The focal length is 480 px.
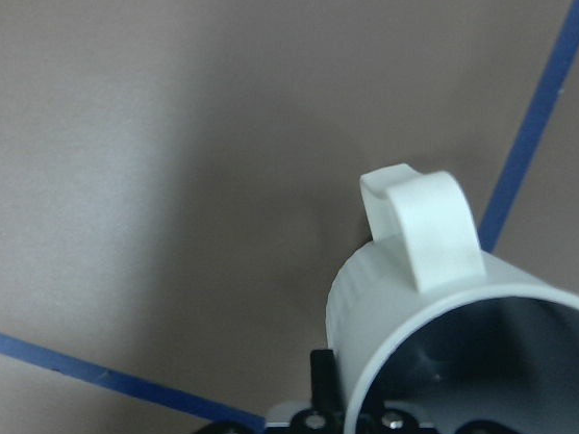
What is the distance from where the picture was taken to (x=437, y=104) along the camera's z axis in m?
0.19

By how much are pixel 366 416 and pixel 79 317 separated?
151 mm

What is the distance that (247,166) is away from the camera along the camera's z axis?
20.3 cm

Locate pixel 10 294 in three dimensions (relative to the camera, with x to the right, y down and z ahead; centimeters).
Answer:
(-12.4, 3.4, 21.9)

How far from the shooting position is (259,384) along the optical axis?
0.22 meters

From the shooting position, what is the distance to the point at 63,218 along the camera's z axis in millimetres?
211

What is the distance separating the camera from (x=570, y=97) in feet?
0.63

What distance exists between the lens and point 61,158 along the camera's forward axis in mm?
207

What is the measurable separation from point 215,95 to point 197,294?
3.39 inches

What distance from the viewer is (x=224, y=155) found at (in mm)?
203

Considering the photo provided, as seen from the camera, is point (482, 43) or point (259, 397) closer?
point (482, 43)

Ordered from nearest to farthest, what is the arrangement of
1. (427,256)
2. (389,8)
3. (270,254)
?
(427,256), (389,8), (270,254)

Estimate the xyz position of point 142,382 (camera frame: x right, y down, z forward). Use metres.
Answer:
(-0.067, 0.075, 0.222)

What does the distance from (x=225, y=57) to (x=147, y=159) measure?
0.176ft

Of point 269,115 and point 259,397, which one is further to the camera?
point 259,397

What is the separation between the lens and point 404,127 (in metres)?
0.20

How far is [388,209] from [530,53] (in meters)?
0.11

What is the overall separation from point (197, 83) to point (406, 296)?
0.12 metres

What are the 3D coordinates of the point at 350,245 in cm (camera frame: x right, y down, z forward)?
(2.6, 1.2, 20.7)

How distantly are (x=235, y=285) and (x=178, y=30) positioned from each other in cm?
10.9

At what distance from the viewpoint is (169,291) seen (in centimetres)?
21.5

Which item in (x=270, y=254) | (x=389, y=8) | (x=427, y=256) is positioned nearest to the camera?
(x=427, y=256)
